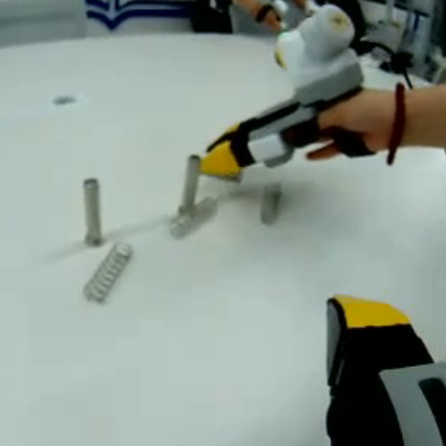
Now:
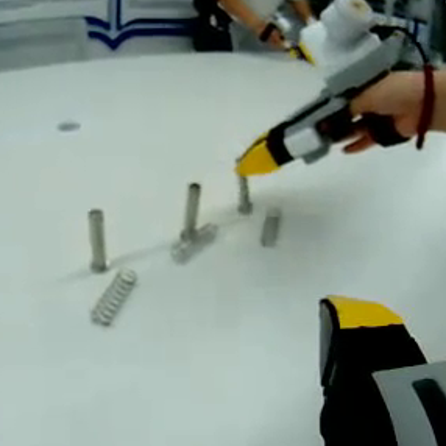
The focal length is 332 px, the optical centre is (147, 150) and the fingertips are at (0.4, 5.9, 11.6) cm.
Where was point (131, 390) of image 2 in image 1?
[126, 371]
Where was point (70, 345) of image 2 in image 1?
[63, 322]
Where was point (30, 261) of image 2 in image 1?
[22, 234]
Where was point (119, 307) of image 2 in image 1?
[113, 282]
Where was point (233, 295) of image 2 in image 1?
[231, 273]
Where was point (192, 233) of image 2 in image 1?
[191, 207]
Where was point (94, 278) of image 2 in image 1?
[88, 252]
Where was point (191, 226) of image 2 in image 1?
[189, 200]
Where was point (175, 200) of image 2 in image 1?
[173, 173]
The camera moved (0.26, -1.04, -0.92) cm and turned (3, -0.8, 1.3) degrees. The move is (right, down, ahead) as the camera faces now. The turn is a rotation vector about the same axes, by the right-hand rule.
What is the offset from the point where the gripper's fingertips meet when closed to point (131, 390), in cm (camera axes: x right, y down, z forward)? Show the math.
Match in image 1: (126, 371)
Lens distortion: too large to triangulate
Depth ~ 16.9 cm
Right of the camera ~ -1.0 cm
Down from the camera ~ 15.2 cm
From the fingertips = (right, down, depth) - fingertips = (-1.0, 15.2, 16.9) - (0.4, 5.9, 11.6) = (-1.4, 9.3, 5.3) cm
Would the fingertips close on that exact spot? no
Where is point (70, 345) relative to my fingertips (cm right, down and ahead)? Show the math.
Match in image 1: (63, 322)
Lens distortion: too large to triangulate
Depth ~ 19.9 cm
Right of the camera ~ -5.4 cm
Down from the camera ~ 13.7 cm
From the fingertips = (right, down, depth) - fingertips = (-5.4, 13.7, 19.9) - (0.4, 5.9, 11.6) = (-5.8, 7.8, 8.3) cm
Would the fingertips close on that exact spot? no
